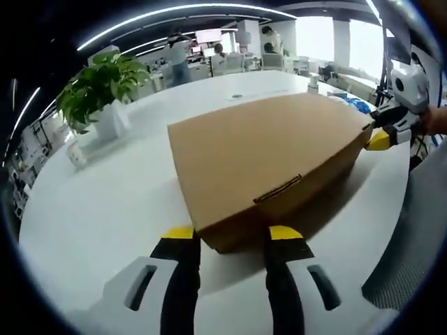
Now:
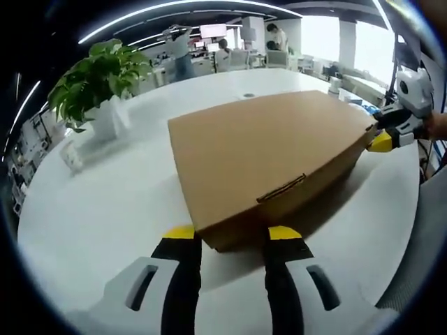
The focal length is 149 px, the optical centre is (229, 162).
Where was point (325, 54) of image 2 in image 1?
[320, 55]
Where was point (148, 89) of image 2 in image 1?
[146, 94]
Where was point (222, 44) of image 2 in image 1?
[218, 48]
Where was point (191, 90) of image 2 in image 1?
[185, 94]
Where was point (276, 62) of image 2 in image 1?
[272, 64]
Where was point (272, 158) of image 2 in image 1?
[228, 134]
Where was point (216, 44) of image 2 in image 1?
[212, 48]
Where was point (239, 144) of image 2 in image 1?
[207, 127]
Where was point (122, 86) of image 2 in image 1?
[122, 91]
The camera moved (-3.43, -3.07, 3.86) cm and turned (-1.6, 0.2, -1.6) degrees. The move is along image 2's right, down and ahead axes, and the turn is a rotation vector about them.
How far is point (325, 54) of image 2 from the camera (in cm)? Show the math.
Match in image 1: (320, 55)
Lens distortion: too large to triangulate
Depth: about 308.1 cm
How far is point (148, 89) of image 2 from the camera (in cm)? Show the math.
Match in image 1: (146, 94)
Lens distortion: too large to triangulate
Depth: about 232.8 cm
